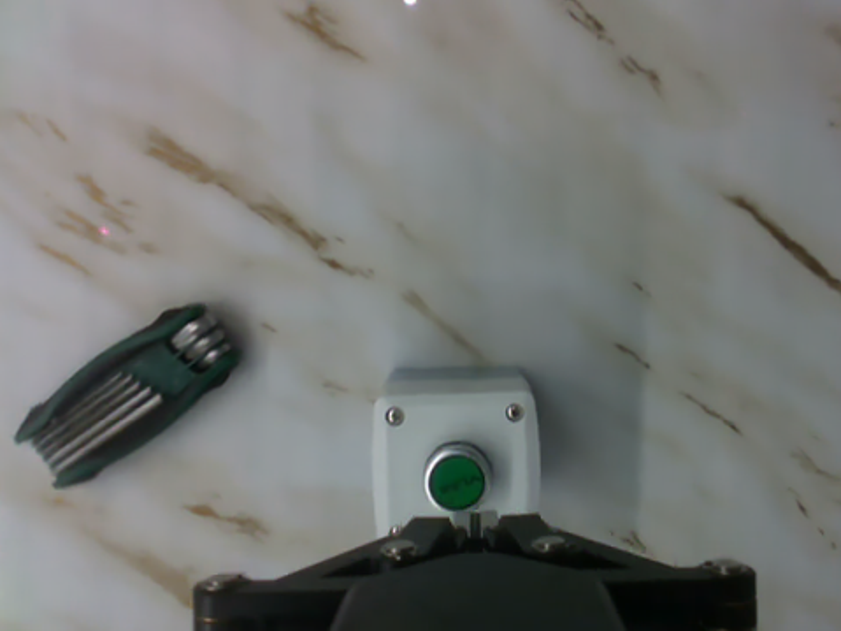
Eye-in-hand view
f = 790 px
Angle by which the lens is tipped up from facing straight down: 6°
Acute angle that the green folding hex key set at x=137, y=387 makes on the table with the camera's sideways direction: 34°
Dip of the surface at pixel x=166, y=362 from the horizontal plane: 2°
